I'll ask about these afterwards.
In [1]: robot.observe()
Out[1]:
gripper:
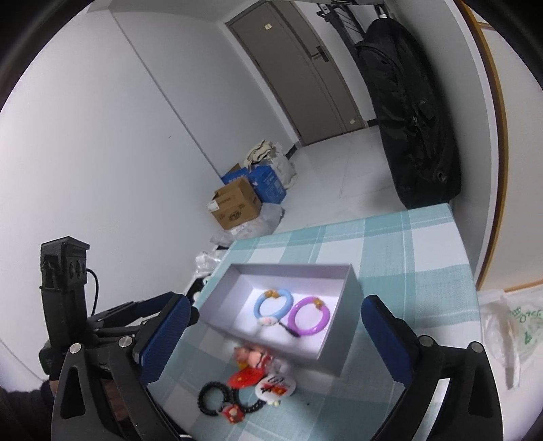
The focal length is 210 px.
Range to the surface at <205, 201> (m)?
roughly 1.30 metres
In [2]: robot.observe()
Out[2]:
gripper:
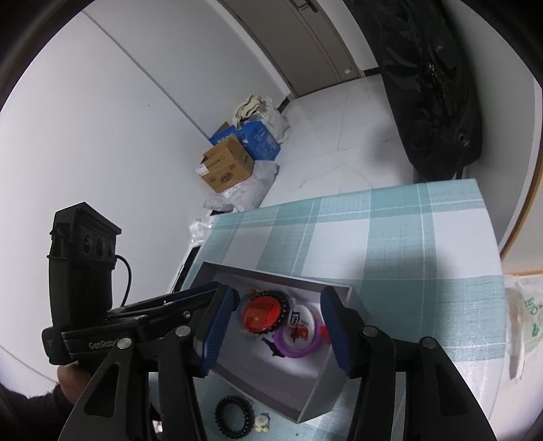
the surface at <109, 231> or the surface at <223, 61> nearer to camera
the surface at <109, 231>
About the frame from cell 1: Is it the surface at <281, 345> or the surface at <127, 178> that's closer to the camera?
the surface at <281, 345>
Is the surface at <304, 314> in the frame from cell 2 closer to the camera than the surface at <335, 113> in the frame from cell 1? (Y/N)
Y
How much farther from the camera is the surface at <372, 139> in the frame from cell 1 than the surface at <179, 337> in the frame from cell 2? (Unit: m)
1.60 metres
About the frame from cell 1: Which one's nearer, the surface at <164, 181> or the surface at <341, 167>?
the surface at <164, 181>
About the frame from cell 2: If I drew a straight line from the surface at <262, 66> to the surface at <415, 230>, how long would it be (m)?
roughly 2.44 metres
